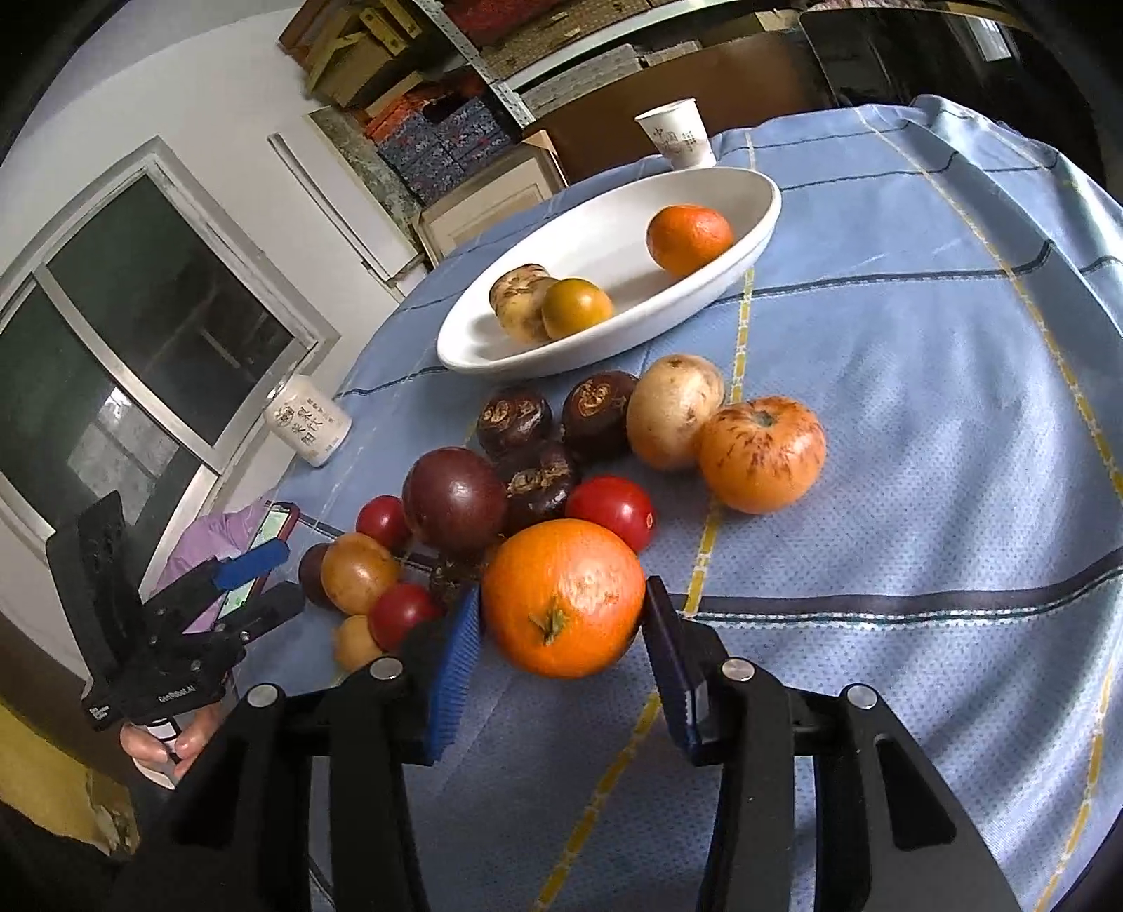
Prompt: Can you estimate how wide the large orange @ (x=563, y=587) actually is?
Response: 4.2 centimeters

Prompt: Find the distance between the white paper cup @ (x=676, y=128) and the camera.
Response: 33.2 centimeters

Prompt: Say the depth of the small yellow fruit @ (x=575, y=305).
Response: 20.3 centimeters

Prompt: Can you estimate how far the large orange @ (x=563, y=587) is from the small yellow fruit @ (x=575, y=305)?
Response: 15.1 centimeters

